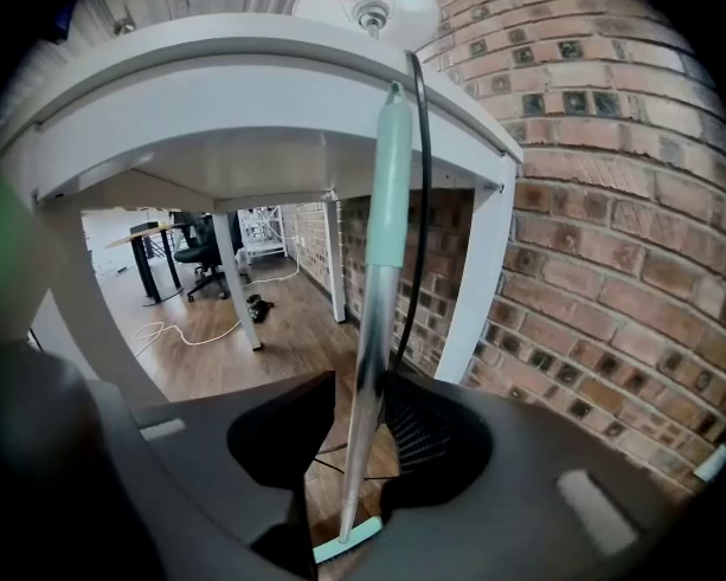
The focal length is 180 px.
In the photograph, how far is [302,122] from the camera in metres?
0.071

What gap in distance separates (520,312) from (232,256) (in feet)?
3.200

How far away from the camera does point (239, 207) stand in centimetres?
61.0

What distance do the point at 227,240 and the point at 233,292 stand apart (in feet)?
0.765

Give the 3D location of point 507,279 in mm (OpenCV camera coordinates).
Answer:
(298, -20, 311)

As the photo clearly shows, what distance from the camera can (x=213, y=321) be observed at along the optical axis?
1.048m

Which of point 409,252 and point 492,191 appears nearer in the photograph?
point 492,191

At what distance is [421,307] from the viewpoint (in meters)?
0.551

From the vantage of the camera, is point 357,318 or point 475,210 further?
point 357,318

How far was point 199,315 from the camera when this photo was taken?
3.630 ft

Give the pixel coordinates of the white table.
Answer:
(276, 69)

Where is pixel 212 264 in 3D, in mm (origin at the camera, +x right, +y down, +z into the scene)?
(-1414, -236, 1373)

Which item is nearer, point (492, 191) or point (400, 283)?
point (492, 191)

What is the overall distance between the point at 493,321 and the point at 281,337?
97.4cm

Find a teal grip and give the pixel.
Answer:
(390,163)

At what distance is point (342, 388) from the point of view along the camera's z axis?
0.661m

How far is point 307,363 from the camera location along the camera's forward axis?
77.5 centimetres

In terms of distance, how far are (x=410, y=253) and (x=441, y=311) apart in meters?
0.197

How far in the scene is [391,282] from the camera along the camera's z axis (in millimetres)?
89
